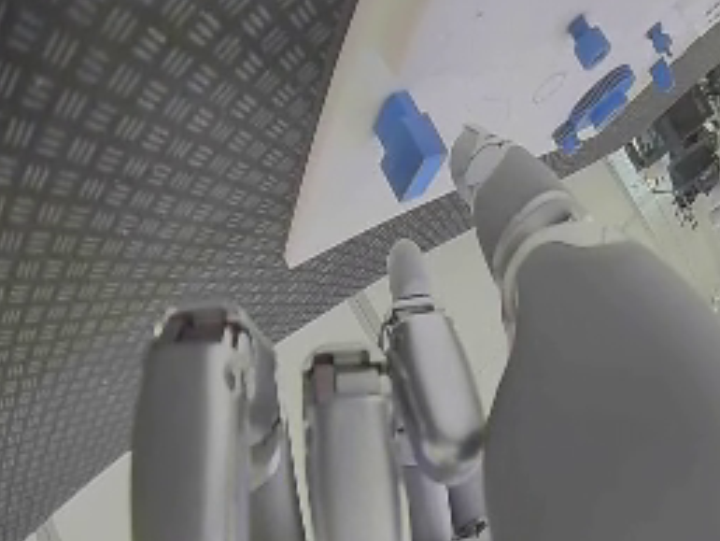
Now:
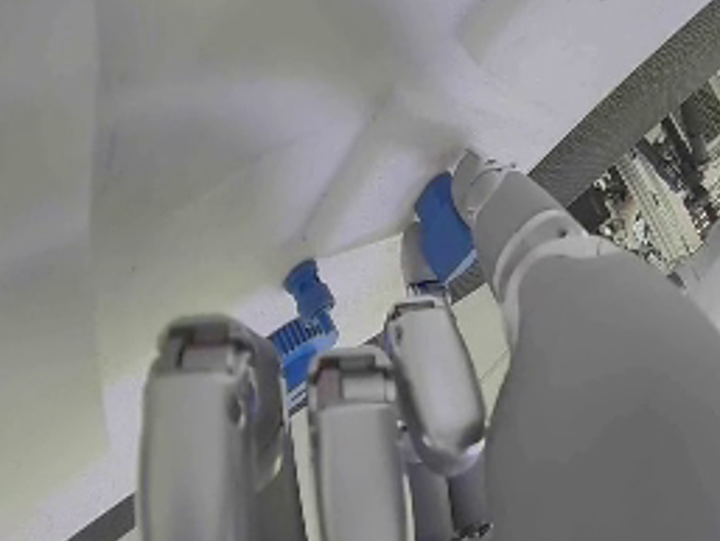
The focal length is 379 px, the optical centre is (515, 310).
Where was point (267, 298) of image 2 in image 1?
[635, 35]
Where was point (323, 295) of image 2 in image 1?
[663, 39]
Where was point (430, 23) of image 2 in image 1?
out of view
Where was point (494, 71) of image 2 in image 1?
out of view
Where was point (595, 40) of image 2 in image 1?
out of view
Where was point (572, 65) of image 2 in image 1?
out of view
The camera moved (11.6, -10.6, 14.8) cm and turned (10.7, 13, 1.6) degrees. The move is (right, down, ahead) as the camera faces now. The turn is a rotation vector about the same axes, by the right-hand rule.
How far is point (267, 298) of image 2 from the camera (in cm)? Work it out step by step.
Same point in image 1: (635, 35)
Lens distortion: too large to triangulate
Depth ~ 12.3 cm
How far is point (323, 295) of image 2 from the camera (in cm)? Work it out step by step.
Same point in image 1: (663, 39)
Lens distortion: too large to triangulate
Depth ~ 12.9 cm
